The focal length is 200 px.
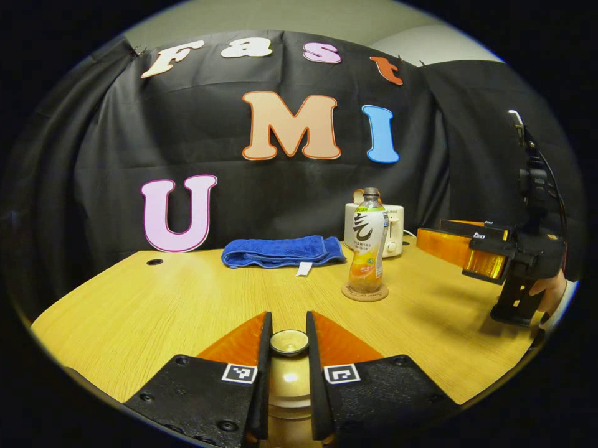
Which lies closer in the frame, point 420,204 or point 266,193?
point 266,193

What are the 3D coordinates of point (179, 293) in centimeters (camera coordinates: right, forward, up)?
(-23.3, 31.9, -15.5)

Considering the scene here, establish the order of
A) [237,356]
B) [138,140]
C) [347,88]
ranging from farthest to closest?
[347,88], [138,140], [237,356]

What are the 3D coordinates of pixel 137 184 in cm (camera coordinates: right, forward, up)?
(-64.6, 59.8, 18.8)

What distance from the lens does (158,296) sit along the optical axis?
28.8 cm

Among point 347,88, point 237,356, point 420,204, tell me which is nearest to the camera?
point 237,356

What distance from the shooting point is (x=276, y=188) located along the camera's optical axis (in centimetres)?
72.2

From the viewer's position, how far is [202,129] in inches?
24.42

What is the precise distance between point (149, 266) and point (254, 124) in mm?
631

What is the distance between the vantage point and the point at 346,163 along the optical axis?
76.5 centimetres

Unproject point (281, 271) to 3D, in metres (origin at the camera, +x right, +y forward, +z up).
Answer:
(-0.041, 0.475, -0.133)

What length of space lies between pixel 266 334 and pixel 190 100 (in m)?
0.909

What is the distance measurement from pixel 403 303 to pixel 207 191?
703 mm

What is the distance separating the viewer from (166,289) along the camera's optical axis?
1.072 feet

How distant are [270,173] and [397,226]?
18.73 inches

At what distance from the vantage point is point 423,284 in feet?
1.193

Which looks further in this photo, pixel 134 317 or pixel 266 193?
pixel 266 193

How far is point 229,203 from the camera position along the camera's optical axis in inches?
27.60

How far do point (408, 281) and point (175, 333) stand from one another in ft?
1.505

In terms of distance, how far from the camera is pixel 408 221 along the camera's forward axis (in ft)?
2.910

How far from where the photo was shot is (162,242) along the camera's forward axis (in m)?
0.621

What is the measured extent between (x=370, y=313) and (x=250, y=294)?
0.218 m

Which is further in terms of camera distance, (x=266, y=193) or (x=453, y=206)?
(x=453, y=206)
